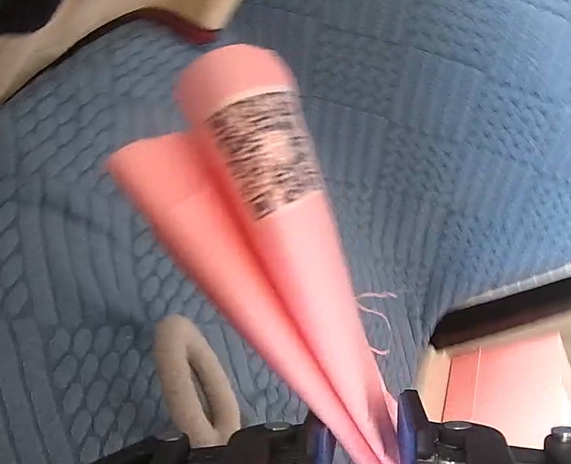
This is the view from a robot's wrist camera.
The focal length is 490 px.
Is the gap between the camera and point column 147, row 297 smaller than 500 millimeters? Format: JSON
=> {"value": true}
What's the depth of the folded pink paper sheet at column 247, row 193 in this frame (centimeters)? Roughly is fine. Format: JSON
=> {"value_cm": 11}
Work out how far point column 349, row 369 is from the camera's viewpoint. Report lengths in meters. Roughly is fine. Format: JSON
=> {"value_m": 0.11}
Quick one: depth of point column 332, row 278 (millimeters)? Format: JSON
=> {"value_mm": 112}
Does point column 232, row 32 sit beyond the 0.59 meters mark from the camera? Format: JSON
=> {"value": false}
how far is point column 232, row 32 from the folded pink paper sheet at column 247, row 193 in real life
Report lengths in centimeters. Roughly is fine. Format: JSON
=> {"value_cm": 27}
